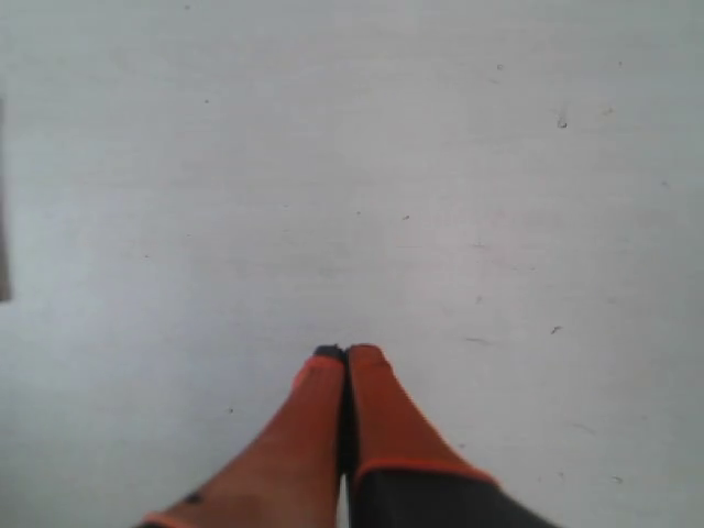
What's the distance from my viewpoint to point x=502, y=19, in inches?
Around 9.7 in.
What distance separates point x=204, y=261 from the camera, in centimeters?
Around 25.3 cm.
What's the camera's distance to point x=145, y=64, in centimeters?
Around 25.8 cm.
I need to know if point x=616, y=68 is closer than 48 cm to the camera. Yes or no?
Yes.
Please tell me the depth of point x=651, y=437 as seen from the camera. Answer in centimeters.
Around 23.4 cm.
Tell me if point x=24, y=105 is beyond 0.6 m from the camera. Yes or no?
No.
